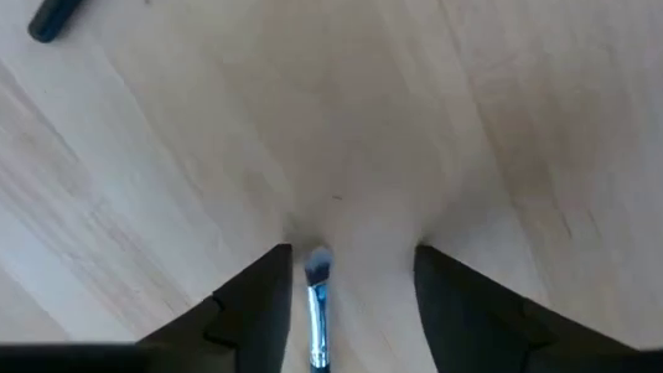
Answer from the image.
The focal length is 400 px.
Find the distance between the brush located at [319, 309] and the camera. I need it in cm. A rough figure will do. Close to 11 centimetres.
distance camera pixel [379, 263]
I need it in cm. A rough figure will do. That's 10 centimetres.
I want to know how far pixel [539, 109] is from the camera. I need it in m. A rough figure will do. Roughly 0.08 metres from the viewpoint.
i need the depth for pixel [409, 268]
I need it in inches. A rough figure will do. Its depth is about 4 inches.
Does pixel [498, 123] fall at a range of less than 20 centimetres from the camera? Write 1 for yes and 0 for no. 1
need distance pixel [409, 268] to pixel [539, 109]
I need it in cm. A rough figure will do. They're about 5 centimetres apart.
